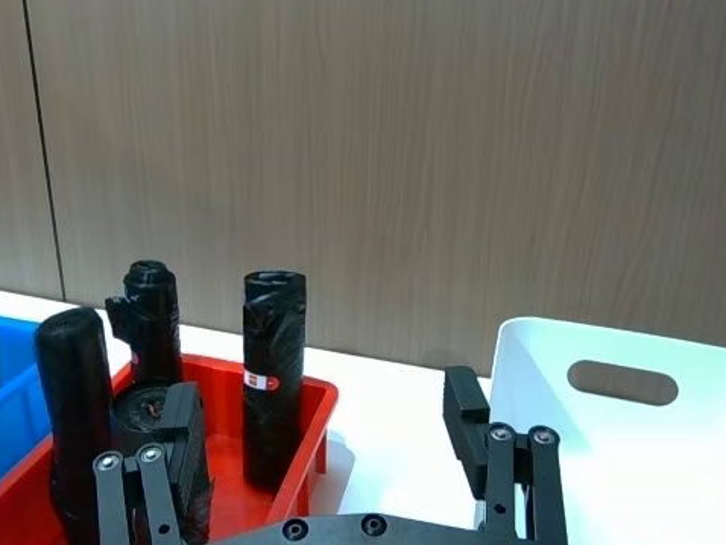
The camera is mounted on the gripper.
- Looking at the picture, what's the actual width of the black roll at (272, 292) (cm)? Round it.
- Close to 4 cm.
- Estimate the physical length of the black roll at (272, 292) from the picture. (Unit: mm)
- Best guess, 166 mm.
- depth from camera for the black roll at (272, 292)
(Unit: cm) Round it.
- 42 cm or so.
